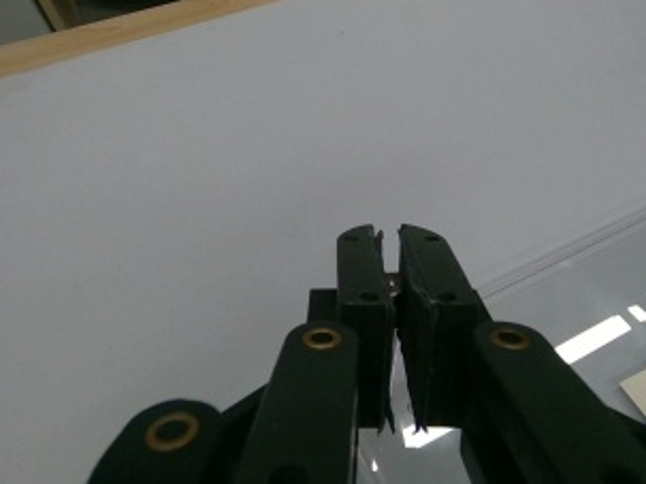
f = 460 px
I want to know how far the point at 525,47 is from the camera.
approximately 25.6cm
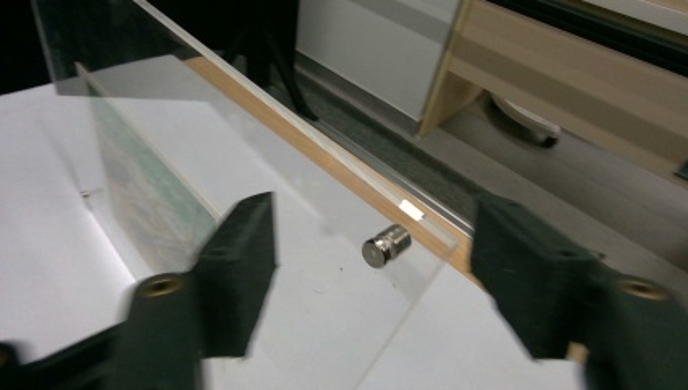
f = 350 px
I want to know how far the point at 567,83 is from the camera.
approximately 109.0cm
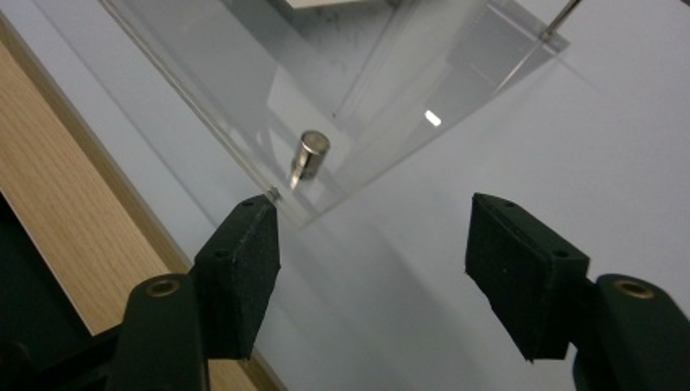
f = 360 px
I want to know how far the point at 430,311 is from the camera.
approximately 11.4cm
